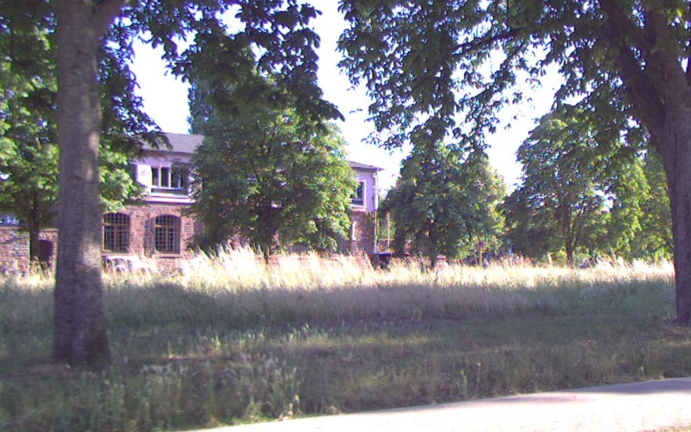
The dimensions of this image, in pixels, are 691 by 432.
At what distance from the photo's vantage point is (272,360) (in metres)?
7.93

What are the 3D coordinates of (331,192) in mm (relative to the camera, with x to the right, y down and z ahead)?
(-588, -1027, 32263)

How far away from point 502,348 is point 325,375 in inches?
107

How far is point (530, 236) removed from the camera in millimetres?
42288

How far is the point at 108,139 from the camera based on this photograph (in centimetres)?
1194

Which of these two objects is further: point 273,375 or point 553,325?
point 553,325

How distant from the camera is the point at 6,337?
9.54m

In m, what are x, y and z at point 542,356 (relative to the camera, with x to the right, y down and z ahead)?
(2.45, 1.67, 8.35)

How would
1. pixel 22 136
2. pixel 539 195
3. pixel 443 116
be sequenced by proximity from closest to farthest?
pixel 443 116
pixel 22 136
pixel 539 195

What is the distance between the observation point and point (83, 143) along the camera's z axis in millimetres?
7492

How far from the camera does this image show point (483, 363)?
798 centimetres

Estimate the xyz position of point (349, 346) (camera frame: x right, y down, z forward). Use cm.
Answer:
(7, 160, 879)

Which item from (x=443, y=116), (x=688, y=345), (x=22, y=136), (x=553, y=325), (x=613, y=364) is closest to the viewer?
(x=613, y=364)

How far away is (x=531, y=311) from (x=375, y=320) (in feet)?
11.6

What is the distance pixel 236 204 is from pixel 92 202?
24.7 metres

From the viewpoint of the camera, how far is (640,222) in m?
45.8

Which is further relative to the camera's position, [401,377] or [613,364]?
[613,364]

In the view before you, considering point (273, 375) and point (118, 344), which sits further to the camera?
point (118, 344)

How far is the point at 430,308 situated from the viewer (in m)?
14.1

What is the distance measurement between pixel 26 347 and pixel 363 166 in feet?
143

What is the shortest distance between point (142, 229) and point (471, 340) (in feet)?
126

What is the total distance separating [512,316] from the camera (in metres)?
12.3

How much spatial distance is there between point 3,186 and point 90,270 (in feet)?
81.4
